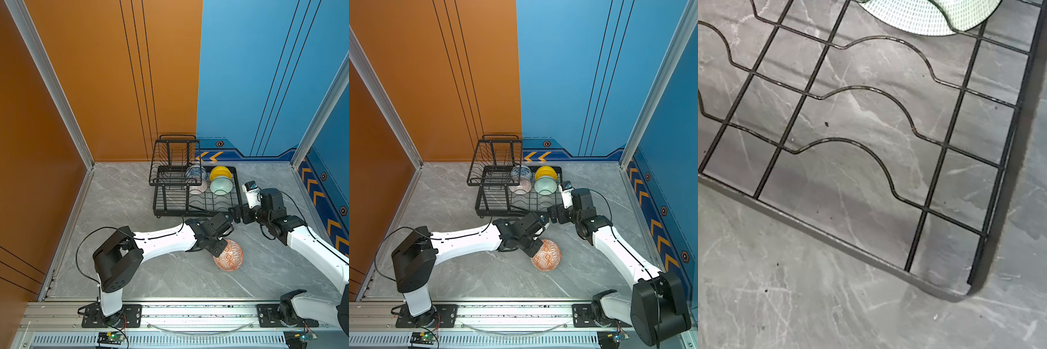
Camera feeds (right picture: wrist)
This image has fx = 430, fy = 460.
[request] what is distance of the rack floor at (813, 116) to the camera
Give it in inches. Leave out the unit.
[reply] 11.0
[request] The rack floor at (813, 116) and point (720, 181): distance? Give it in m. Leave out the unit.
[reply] 0.069
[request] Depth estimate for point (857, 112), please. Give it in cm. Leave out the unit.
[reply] 27.8
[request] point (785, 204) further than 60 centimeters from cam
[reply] Nope
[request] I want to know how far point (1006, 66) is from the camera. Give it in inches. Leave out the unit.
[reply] 11.1
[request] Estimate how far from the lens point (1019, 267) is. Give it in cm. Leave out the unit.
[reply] 25.1
